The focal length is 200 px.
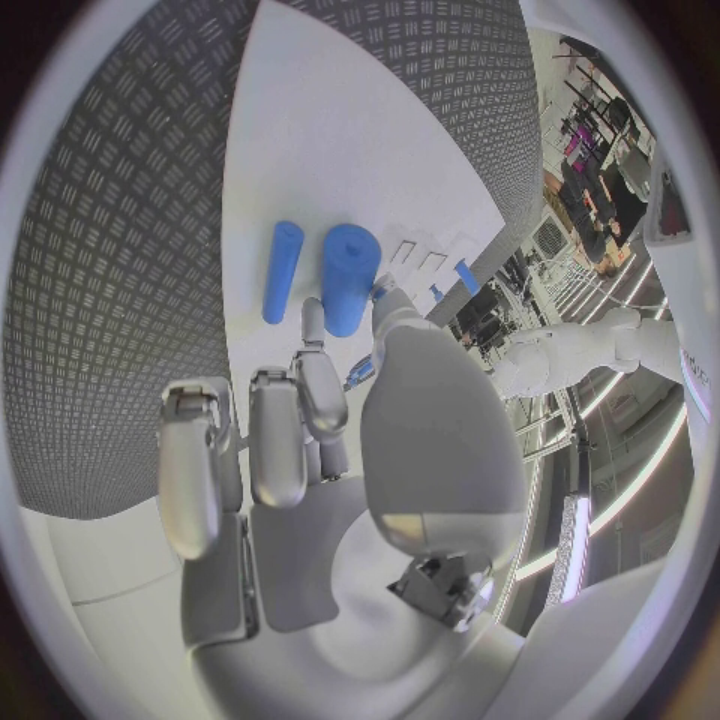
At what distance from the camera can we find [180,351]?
10.7 centimetres

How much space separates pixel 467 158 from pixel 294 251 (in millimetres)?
147

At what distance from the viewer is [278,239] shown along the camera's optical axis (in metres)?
0.085

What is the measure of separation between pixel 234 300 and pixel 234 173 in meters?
0.063

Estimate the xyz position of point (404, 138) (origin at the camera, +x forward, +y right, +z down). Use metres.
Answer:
(0.084, 0.028, -0.097)

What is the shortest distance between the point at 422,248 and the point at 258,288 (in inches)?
5.90

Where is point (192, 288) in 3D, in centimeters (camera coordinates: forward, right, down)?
(8.5, -8.5, -3.0)

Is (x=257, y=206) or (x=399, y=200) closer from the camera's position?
(x=257, y=206)

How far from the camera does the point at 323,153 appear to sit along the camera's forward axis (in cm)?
7.3

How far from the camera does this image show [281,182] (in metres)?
0.074

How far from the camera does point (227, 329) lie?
12.1cm

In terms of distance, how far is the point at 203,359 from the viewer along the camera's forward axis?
0.418ft

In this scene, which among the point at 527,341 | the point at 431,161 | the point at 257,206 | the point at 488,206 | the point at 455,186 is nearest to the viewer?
the point at 257,206

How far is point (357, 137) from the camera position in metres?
0.074

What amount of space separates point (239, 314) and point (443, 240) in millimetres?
201

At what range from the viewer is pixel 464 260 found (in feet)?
0.888

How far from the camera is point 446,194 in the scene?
0.135 m

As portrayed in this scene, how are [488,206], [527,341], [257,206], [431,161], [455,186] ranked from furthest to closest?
1. [527,341]
2. [488,206]
3. [455,186]
4. [431,161]
5. [257,206]

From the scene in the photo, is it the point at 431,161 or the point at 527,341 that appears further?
the point at 527,341

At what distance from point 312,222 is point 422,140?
77 mm

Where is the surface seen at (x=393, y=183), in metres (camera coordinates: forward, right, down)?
(0.105, 0.025, -0.086)

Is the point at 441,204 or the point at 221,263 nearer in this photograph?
the point at 221,263

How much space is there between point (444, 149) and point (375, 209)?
6.2 cm
